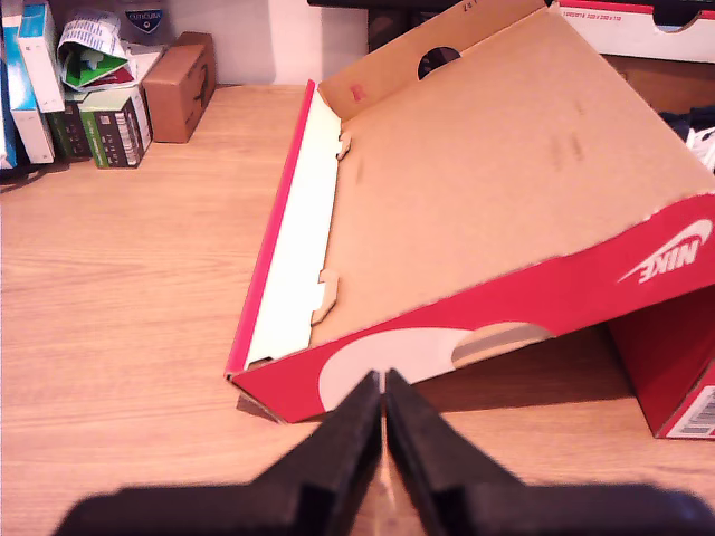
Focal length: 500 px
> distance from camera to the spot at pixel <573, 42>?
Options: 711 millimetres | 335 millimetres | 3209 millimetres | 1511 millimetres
335 millimetres
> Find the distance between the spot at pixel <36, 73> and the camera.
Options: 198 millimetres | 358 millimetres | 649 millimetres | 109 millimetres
358 millimetres
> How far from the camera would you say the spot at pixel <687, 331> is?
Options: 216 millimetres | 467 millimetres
216 millimetres
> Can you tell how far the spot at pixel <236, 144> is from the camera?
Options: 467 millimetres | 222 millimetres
467 millimetres
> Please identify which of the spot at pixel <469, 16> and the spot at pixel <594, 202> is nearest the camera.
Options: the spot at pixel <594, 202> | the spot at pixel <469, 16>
the spot at pixel <594, 202>
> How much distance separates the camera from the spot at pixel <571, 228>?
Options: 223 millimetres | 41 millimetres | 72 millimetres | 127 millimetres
223 millimetres
